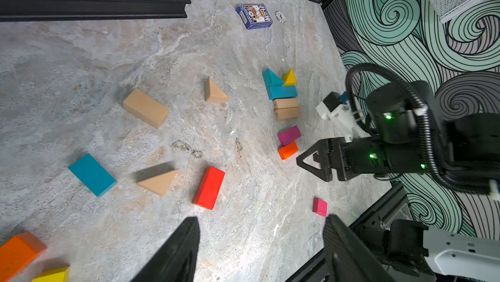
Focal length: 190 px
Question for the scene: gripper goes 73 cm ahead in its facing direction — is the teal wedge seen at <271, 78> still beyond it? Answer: No.
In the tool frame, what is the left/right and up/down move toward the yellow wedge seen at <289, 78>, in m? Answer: Move 0.076 m right and 0.054 m down.
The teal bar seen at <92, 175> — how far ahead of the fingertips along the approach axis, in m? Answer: Close to 0.124 m.
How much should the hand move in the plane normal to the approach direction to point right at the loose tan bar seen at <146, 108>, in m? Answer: You'd move 0.179 m left and 0.036 m down.
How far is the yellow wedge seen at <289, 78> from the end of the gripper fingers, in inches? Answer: roughly 16.9 in
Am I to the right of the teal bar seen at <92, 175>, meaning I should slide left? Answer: Yes.
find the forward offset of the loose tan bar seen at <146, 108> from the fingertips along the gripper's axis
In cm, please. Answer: 20.8 cm from the fingertips.
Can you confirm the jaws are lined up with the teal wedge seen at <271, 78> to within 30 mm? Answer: No.
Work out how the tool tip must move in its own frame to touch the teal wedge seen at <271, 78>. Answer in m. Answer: The gripper should go 0.028 m right, 0.046 m down and 0.391 m forward.
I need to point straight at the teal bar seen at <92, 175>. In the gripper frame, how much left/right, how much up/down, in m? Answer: The alignment correction needed for the teal bar seen at <92, 175> in the gripper's frame is 0.218 m left and 0.087 m down.
